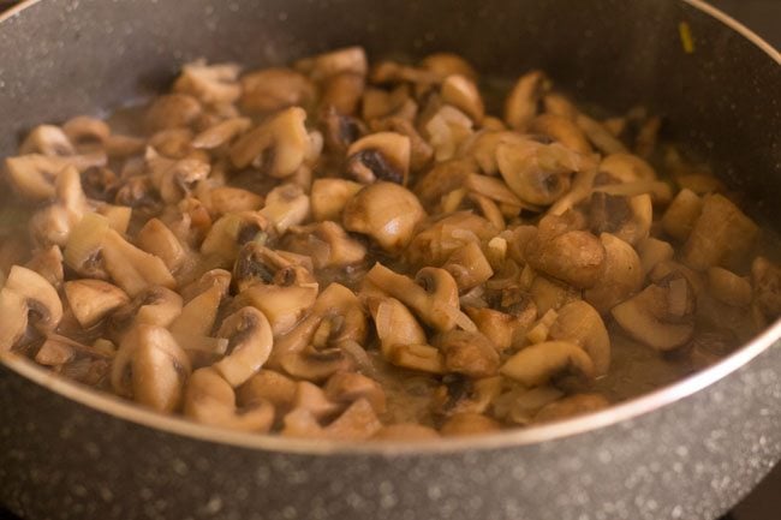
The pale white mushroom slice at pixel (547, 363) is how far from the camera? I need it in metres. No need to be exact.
0.45 metres
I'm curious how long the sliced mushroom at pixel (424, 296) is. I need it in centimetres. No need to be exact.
4 centimetres
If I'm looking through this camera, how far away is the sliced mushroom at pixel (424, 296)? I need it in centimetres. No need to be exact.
48 centimetres
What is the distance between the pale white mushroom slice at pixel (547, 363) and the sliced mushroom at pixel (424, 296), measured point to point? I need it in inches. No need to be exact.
2 inches
